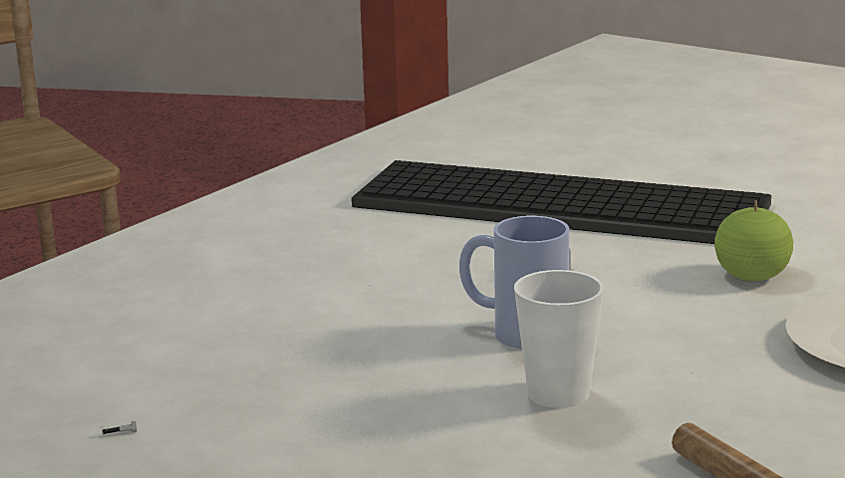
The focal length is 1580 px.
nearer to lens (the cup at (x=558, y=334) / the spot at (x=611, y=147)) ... The cup at (x=558, y=334).
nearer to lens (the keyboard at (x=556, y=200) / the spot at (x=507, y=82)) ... The keyboard at (x=556, y=200).
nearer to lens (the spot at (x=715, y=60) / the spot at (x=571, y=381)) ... The spot at (x=571, y=381).
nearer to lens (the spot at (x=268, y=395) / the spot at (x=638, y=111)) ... The spot at (x=268, y=395).
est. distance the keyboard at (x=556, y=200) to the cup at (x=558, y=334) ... 0.46m.
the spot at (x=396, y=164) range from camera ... 1.81m.
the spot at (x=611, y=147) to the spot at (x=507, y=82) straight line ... 0.32m.
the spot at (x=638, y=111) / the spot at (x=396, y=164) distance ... 0.39m.
